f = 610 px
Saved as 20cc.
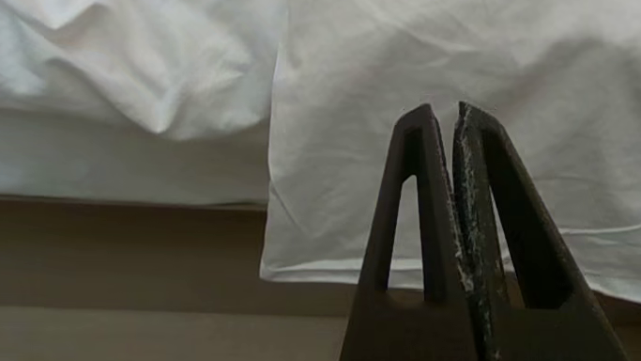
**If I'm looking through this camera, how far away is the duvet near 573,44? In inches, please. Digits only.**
11.5

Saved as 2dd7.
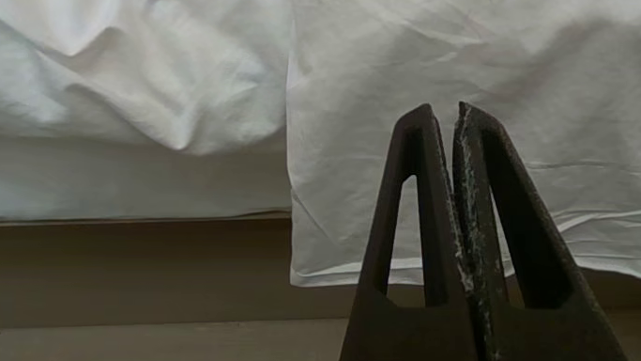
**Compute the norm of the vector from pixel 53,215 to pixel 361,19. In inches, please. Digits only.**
14.9

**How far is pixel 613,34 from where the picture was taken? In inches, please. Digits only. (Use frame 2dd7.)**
11.2

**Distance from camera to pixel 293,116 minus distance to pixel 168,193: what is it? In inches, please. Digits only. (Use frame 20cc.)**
-8.1

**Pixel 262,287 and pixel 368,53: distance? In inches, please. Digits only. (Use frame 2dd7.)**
20.8

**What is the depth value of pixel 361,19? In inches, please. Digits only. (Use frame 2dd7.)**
12.3

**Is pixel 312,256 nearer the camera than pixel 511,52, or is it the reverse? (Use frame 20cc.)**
pixel 511,52

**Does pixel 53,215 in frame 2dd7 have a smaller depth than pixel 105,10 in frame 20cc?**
No

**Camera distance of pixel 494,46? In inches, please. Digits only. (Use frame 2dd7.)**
11.9

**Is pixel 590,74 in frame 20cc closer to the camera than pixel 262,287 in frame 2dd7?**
Yes

